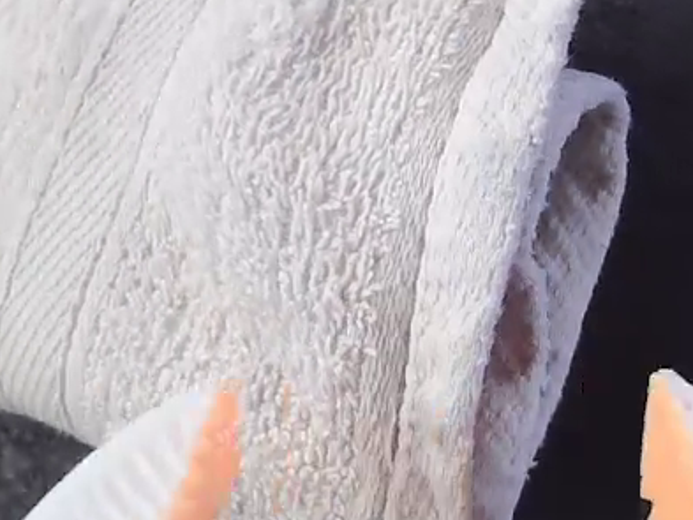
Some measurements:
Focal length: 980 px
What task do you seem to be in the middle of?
Handling or folding a towel
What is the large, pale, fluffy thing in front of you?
It is a whitish towel.
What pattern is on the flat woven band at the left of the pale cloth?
The band has fine parallel ridges running along it.
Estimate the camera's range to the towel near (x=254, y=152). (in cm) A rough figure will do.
13
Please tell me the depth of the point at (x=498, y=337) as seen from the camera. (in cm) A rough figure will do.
12
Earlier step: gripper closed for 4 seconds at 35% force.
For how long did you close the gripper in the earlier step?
4 seconds
